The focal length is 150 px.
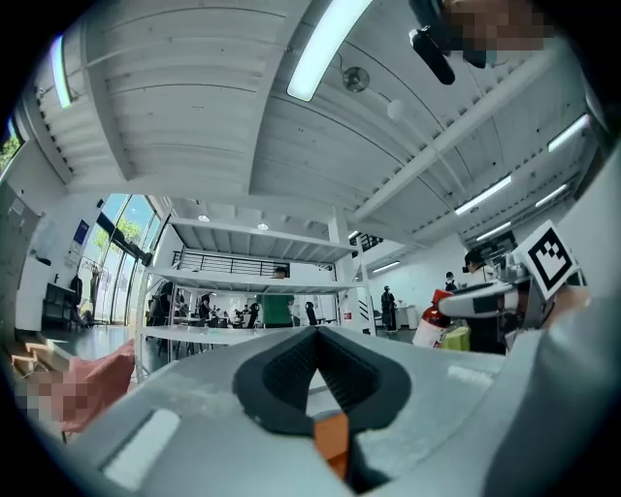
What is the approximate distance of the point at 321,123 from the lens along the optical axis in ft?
3.85

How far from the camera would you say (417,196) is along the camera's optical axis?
213.7cm

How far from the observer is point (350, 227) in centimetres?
253.7

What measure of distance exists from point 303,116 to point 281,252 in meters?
1.42

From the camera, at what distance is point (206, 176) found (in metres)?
1.56

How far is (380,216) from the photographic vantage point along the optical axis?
2.71 m

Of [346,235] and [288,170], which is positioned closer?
[288,170]

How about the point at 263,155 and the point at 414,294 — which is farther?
the point at 414,294

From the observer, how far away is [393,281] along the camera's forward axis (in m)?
4.73

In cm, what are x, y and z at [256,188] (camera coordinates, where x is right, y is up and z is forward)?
(-80.7, 88.9, 187.1)

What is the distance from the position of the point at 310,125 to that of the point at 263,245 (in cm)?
129.4

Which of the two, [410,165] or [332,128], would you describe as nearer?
[332,128]

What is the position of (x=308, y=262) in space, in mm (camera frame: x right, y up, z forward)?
(-84, -136, 1916)

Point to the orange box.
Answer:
(333, 438)

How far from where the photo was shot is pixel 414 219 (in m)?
2.81

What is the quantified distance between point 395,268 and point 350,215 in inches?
133.60

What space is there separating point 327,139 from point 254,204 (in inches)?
47.81

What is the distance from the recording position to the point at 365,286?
1.45 metres
